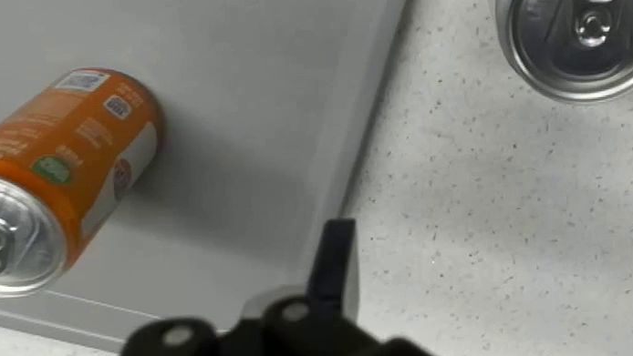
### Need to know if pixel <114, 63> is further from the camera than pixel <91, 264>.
No

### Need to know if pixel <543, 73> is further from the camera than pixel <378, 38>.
No

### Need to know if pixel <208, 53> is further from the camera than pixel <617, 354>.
No

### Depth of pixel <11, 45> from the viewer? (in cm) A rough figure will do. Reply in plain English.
Depth: 34 cm.

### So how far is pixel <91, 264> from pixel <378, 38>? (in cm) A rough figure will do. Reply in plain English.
They're about 21 cm apart.

